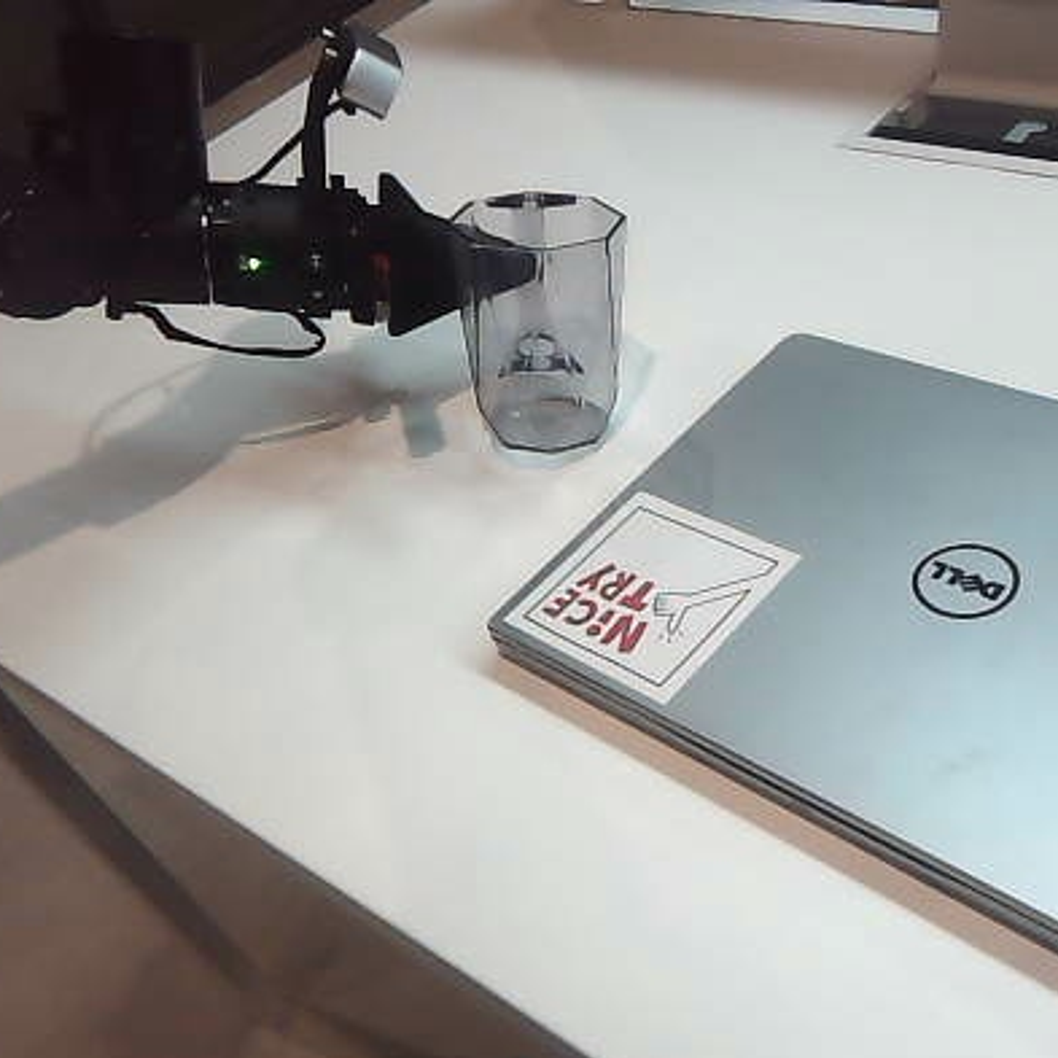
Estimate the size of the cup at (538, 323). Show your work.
Actual size ≈ 11.8 cm
Edge pixels: (538, 192), (538, 450)
Size in the image = 450 − 192 = 258 px
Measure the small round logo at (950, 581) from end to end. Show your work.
Actual size ≈ 3.9 cm
Edge pixels: (913, 581), (1018, 581)
Size in the image = 1018 − 913 = 105 px
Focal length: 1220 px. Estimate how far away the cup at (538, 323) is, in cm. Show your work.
Depth = focal length × actual size ÷ size in the image = 1220 × 11.8 ÷ 258 = 55.8 cm
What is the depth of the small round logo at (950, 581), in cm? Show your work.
Depth = focal length × actual size ÷ size in the image = 1220 × 3.9 ÷ 105 = 45.3 cm
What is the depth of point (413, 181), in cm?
85.8
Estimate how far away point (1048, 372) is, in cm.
58.2
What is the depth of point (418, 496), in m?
0.613
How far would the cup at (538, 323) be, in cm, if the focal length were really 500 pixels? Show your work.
Depth = focal length × actual size ÷ size in the image = 500 × 11.8 ÷ 258 = 22.9 cm
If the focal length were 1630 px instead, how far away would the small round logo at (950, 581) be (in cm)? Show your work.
Depth = focal length × actual size ÷ size in the image = 1630 × 3.9 ÷ 105 = 60.5 cm
